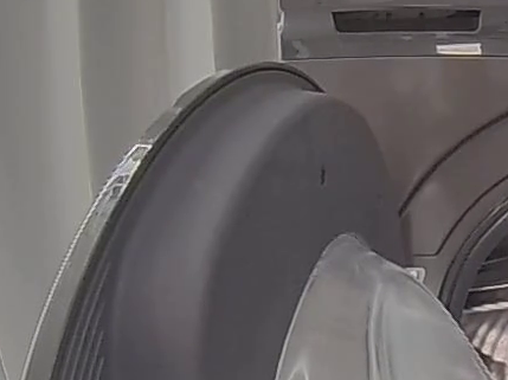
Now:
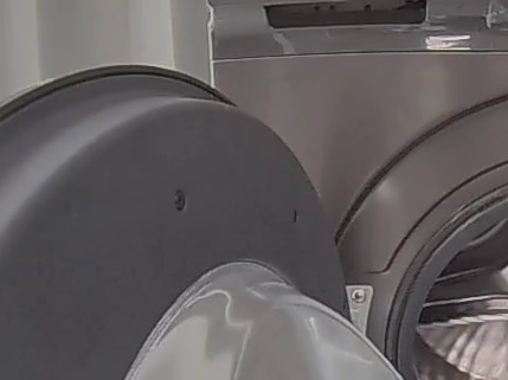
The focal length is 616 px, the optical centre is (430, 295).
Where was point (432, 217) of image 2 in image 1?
[478, 207]
